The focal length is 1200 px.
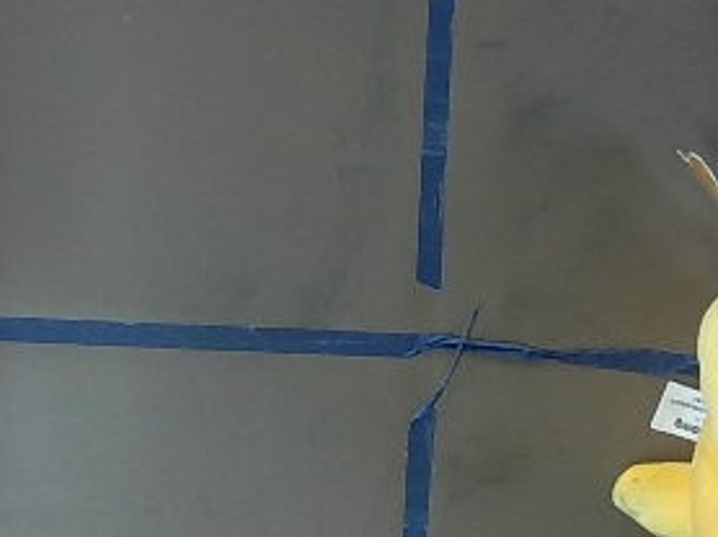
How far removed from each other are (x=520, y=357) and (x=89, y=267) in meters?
0.175

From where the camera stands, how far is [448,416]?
18.87 inches

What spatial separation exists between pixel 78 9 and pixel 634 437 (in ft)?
0.908

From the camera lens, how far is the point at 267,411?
47.8cm

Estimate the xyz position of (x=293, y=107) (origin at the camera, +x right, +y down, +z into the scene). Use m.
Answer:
(-0.026, -0.063, 0.473)

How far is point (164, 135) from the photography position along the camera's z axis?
1.552 feet

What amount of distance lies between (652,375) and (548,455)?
2.06 inches

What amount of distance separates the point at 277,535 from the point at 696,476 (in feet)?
0.582

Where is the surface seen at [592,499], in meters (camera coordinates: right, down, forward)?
(0.095, 0.094, 0.481)

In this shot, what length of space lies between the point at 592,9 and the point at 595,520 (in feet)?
0.666

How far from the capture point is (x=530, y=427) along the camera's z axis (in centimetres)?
48.0

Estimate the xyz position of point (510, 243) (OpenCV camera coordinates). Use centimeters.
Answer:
(6.0, -1.0, 47.7)

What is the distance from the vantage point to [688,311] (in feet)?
1.571

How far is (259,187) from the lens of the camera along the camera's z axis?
474 millimetres

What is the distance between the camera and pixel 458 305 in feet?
1.566

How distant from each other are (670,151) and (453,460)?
150 millimetres

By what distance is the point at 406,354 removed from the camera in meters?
0.478

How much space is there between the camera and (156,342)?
1.563ft
